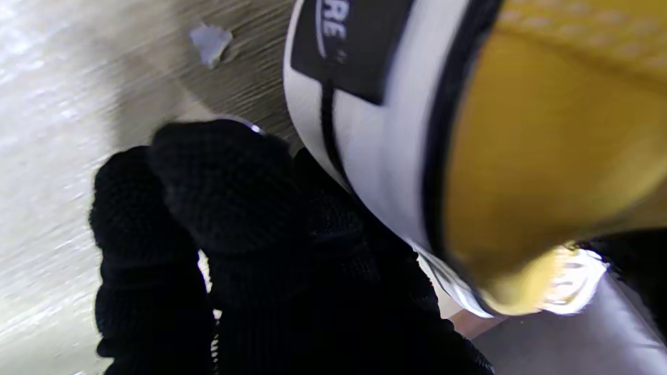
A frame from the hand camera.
- Which sits in front relative to the camera, the point at (540, 348) or the point at (213, 91)? Return JSON.
- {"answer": "point at (213, 91)"}
- From the camera, how far is the point at (107, 102), in mm? Return JSON.
- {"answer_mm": 82}
- depth of the point at (138, 106)
I need it in mm. Return JSON.
- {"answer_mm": 85}
- Need the closer of the point at (75, 45) and the point at (18, 228) to the camera. Return JSON.
- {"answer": "point at (75, 45)"}
- How far apart are the point at (540, 348) and the point at (138, 106) in real space, point to point, in mm? Return JSON.
- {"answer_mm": 532}
- What's the distance between the point at (18, 228) and the point at (107, 102), in mm? Return JSON.
- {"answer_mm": 46}
- Give me the depth of the point at (80, 112). I need it in mm. Return JSON.
- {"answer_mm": 81}
